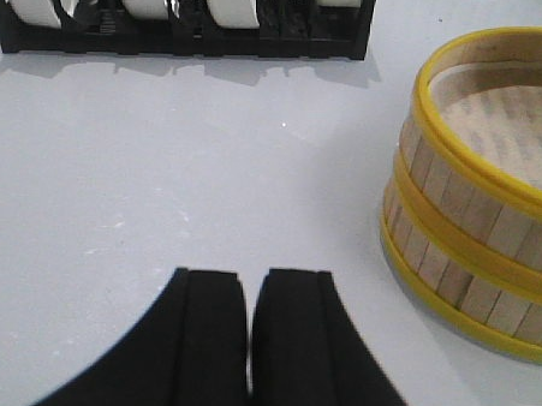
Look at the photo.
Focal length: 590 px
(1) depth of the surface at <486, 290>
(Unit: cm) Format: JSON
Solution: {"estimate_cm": 38.2}
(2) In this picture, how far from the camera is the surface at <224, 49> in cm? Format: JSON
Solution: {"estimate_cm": 65.5}
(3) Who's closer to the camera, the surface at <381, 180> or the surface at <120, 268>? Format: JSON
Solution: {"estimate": "surface at <120, 268>"}
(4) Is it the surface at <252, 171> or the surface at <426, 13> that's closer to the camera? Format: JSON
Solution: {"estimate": "surface at <252, 171>"}
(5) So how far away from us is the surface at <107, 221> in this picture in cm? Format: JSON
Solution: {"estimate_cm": 46.3}
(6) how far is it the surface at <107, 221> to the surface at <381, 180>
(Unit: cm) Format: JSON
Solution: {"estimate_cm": 23.8}
